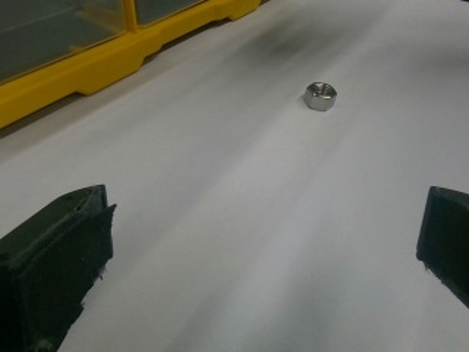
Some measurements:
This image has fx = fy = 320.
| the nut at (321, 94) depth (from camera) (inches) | 10 |
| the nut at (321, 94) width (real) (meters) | 0.02 |
